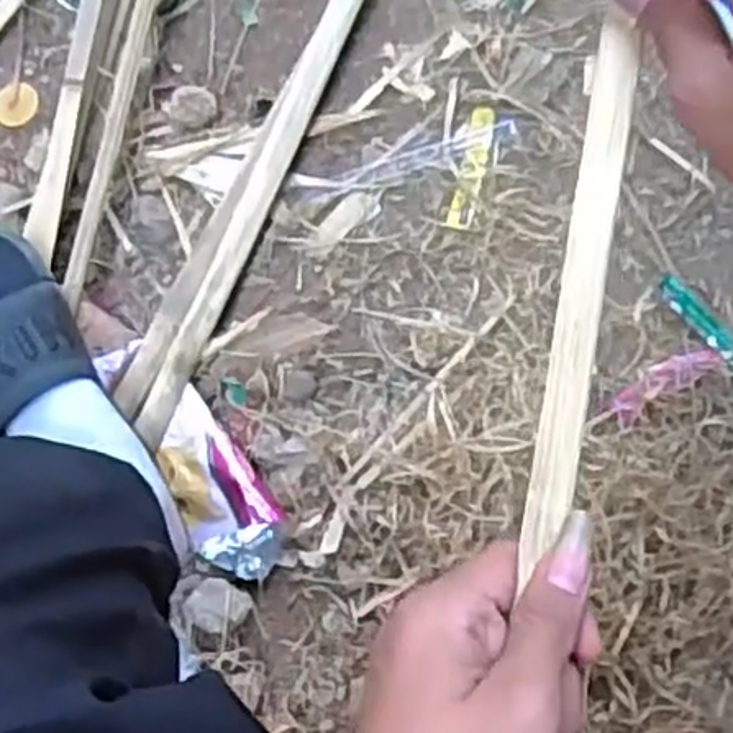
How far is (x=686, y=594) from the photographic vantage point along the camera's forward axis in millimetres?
756

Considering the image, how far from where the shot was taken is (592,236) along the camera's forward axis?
1.213ft

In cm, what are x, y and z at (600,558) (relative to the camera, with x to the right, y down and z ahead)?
(16.3, 13.5, 74.4)

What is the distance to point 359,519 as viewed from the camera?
0.786 metres

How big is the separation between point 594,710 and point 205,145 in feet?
1.680

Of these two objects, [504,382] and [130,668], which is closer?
[130,668]

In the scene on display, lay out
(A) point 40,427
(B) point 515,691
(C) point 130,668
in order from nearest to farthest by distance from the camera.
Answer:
(B) point 515,691, (C) point 130,668, (A) point 40,427

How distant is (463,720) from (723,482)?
1.707ft

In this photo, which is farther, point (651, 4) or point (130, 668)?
point (130, 668)

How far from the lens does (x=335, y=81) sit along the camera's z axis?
32.21 inches

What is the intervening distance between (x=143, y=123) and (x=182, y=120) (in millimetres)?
31

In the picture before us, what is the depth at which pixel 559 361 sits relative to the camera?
1.177ft

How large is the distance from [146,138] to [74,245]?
10.4cm

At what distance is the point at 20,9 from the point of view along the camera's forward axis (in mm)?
832

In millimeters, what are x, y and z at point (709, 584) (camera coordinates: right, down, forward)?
(240, 155, 756)

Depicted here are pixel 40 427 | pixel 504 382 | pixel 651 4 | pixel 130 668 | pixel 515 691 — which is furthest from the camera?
pixel 504 382

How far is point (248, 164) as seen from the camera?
2.621 ft

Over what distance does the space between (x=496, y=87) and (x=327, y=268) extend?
0.604 feet

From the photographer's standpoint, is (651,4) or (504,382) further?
(504,382)

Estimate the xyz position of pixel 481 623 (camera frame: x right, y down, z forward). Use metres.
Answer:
(0.035, 0.079, 0.319)

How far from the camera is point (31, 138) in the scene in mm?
829

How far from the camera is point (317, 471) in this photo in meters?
0.794

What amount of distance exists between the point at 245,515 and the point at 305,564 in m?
0.062
